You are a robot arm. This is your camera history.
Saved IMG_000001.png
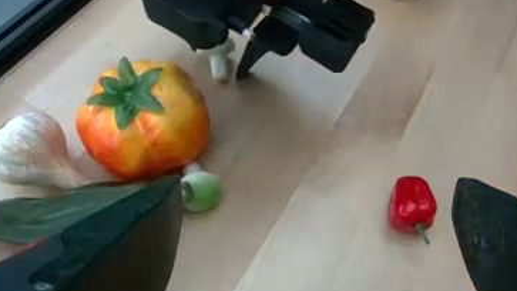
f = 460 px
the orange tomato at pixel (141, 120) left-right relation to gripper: Left
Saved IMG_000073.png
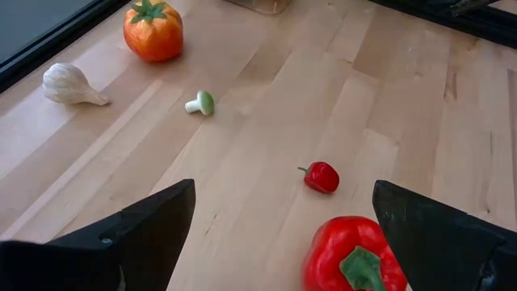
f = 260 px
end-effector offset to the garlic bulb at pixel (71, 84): Left: 228 mm / up: 23 mm / forward: 206 mm
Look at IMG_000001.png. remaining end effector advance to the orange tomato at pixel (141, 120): 157 mm
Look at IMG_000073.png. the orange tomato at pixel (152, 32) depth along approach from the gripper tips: 262 mm
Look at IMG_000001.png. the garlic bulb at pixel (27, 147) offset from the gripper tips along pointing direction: 159 mm
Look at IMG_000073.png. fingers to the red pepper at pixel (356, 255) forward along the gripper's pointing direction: 51 mm
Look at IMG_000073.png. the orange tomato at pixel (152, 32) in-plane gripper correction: Left: 149 mm / up: 82 mm
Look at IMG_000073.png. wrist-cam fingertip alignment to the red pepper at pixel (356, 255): Right: 57 mm / down: 78 mm
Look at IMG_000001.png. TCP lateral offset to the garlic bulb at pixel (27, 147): Left: 165 mm
